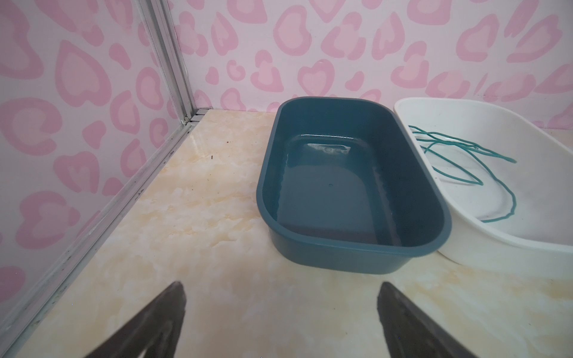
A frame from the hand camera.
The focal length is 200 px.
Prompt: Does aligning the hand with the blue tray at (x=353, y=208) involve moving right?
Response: Yep

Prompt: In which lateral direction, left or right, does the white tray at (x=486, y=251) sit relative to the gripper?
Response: Right

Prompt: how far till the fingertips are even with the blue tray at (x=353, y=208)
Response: 14.1 cm

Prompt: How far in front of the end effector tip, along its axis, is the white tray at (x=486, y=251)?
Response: 6.1 cm

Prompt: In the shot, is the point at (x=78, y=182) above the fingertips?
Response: Yep

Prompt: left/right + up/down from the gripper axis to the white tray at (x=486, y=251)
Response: Right 17.5 cm / down 3.8 cm

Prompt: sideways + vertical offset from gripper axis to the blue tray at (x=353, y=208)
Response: Right 9.3 cm / down 5.1 cm

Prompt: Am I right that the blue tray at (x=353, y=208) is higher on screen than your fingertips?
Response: Yep

